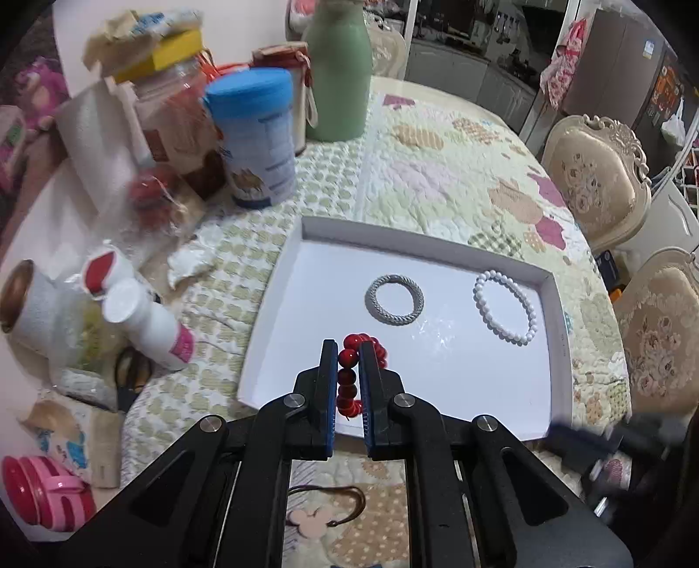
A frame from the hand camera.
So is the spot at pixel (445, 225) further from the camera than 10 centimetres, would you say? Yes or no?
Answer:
Yes.
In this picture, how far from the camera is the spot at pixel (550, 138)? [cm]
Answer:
Approx. 69.1 centimetres.
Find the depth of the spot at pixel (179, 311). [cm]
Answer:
Approx. 25.8 centimetres.
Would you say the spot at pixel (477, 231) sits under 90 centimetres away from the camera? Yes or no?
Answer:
Yes.
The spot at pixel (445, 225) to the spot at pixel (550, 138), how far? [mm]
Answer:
Approx. 846 millimetres.
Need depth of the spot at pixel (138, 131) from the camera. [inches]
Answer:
Approx. 9.3 inches.
